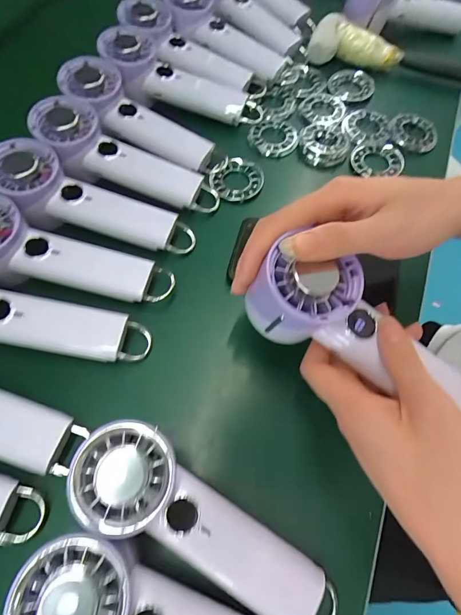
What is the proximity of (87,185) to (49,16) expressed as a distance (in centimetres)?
107.2

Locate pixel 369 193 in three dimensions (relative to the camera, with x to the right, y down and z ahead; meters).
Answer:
(0.082, -0.068, 0.206)

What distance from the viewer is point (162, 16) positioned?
419mm

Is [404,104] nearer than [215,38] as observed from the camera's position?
No

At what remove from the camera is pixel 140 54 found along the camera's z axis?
15.48 inches

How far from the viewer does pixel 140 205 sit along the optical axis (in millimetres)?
339

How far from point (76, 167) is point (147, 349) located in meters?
0.200

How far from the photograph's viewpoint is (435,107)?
0.517 m

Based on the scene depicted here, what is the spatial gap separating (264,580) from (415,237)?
0.228m

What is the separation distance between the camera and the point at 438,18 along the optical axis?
1.788ft

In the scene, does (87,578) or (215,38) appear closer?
(87,578)

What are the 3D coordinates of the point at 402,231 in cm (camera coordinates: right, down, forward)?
(9.7, -4.3, 19.7)

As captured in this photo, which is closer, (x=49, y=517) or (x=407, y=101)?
(x=49, y=517)

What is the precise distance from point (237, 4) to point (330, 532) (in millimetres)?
630

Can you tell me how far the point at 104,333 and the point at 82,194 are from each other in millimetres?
137

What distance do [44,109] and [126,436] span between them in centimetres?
32.3

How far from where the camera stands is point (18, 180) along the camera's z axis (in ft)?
1.008

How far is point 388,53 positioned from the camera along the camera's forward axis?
464 millimetres

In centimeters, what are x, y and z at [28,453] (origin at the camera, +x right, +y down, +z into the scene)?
(-14.6, 10.5, 25.1)

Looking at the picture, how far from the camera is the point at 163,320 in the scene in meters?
0.319

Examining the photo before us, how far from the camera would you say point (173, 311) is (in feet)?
1.063

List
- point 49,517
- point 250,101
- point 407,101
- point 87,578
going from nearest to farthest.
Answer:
point 87,578, point 49,517, point 250,101, point 407,101

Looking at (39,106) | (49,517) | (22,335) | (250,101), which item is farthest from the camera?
(250,101)
